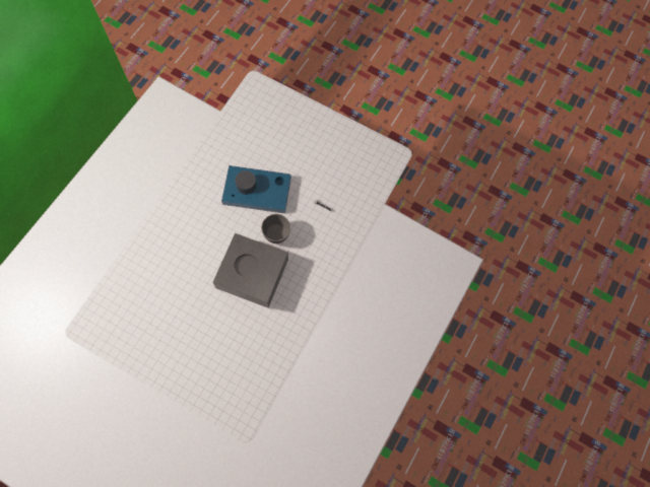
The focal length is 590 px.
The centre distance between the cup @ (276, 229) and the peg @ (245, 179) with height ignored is 10.7 cm.
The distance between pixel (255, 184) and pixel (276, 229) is 9.2 cm.
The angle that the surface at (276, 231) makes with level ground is 0°.
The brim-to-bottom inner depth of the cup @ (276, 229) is 3.4 cm.
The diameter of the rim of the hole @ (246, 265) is 4.1 cm.
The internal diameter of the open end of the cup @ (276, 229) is 5.0 cm.
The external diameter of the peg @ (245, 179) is 3.7 cm.
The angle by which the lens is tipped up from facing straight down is 19°.
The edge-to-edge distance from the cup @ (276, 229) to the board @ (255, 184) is 2.0 cm.
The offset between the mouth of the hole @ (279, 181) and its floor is 1.4 cm.
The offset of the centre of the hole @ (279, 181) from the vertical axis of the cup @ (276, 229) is 10.0 cm.
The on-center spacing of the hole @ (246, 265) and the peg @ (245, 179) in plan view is 16.2 cm.
